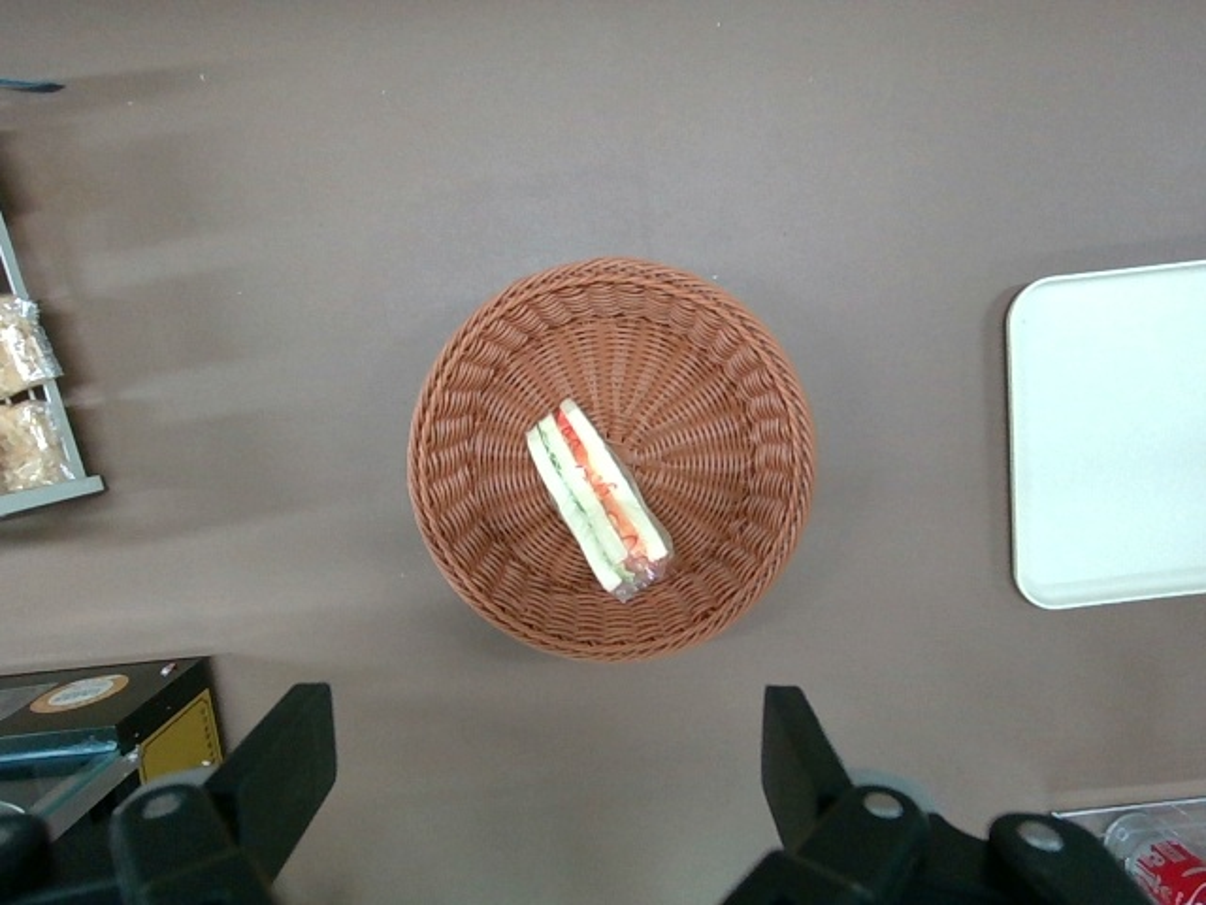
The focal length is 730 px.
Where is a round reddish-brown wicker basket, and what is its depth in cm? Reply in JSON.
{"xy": [473, 510], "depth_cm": 57.0}
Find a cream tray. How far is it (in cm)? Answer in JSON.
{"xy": [1110, 453], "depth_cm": 58.2}
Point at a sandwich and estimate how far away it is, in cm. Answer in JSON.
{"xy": [600, 496], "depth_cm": 49.4}
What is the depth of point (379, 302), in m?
0.56
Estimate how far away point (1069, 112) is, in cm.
54.9
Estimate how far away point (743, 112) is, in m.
0.55
